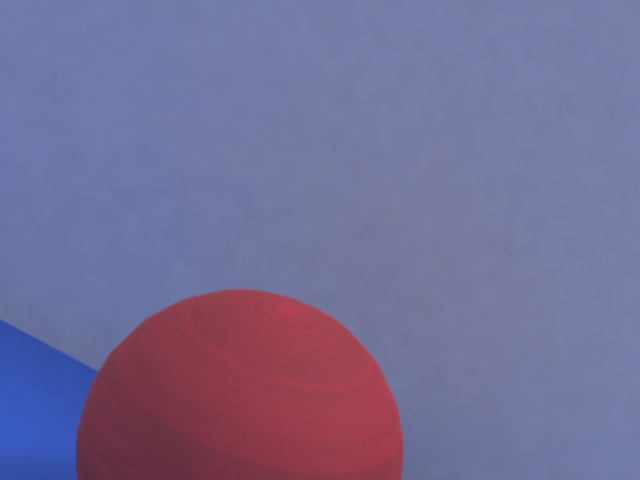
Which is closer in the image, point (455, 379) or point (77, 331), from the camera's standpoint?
point (455, 379)

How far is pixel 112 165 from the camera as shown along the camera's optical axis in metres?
0.46

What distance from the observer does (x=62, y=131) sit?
45.9 cm

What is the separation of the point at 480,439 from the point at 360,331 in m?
0.04

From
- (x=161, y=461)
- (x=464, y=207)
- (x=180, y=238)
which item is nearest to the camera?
(x=161, y=461)

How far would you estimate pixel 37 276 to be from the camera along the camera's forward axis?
472mm

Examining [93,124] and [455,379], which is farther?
[93,124]

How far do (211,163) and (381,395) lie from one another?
0.10 m

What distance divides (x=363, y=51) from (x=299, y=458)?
111 mm

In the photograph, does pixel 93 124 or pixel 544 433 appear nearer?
pixel 544 433

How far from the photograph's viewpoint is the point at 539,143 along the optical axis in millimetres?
406

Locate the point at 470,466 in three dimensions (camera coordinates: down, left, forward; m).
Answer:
(0.053, -0.035, 0.430)

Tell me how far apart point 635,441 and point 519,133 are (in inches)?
2.91

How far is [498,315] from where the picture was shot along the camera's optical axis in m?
0.42

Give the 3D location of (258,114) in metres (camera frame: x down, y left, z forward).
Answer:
(-0.030, 0.015, 0.435)

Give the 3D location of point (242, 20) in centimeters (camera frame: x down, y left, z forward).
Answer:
(-5.2, 1.8, 43.1)

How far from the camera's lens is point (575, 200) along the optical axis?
0.41 metres

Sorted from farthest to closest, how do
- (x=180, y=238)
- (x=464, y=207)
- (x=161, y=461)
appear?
(x=180, y=238)
(x=464, y=207)
(x=161, y=461)

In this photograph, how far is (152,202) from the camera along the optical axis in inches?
17.80

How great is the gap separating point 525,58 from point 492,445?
0.299 ft

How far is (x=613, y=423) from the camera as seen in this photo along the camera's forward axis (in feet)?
1.35

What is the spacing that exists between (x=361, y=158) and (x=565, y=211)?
50 mm

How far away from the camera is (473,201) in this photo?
0.42 meters
